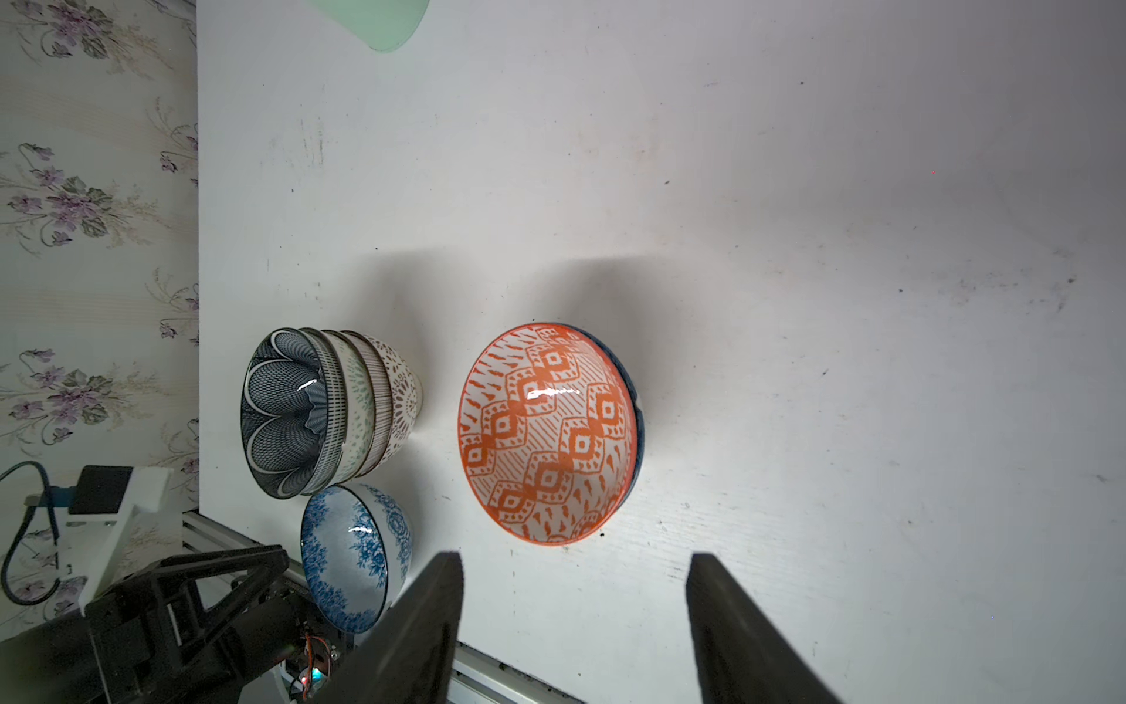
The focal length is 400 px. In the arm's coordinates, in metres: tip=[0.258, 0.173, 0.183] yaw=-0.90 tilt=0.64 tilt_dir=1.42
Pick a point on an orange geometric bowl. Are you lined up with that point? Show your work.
Orange geometric bowl: at (549, 416)
Spot straight below the gripper: (693, 433)
Error right in the image: about -0.092 m
Error up in the image: about 0.005 m
Image right, in the arm's axes = (cos(yaw), sin(yaw)) = (cos(-0.90), sin(-0.90)) = (0.622, -0.783)
Image up, in the arm's axes = (-sin(yaw), cos(yaw)) = (0.783, 0.622)
Move = error right * image right + error up * image up = -0.092 * (0.622, -0.783) + 0.005 * (0.783, 0.622) = (-0.053, 0.075) m
Target = tip + move = (0.258, 0.173) + (-0.053, 0.075) = (0.205, 0.248) m
Length of the move = sqrt((-0.053)^2 + 0.075^2) = 0.092 m
Lined up (within 0.02 m)? 0.092 >= 0.02, so no
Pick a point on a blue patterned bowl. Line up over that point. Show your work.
Blue patterned bowl: at (353, 524)
Spot straight below the gripper: (693, 433)
Error right in the image: about -0.314 m
Error up in the image: about -0.113 m
Image right, in the arm's axes = (cos(yaw), sin(yaw)) = (cos(-0.90), sin(-0.90)) = (0.622, -0.783)
Image up, in the arm's axes = (-sin(yaw), cos(yaw)) = (0.783, 0.622)
Move = error right * image right + error up * image up = -0.314 * (0.622, -0.783) + (-0.113) * (0.783, 0.622) = (-0.284, 0.176) m
Target = tip + move = (0.258, 0.173) + (-0.284, 0.176) = (-0.026, 0.349) m
Length of the move = sqrt((-0.284)^2 + 0.176^2) = 0.334 m
Lined up already (within 0.02 m)? 0.334 >= 0.02, so no
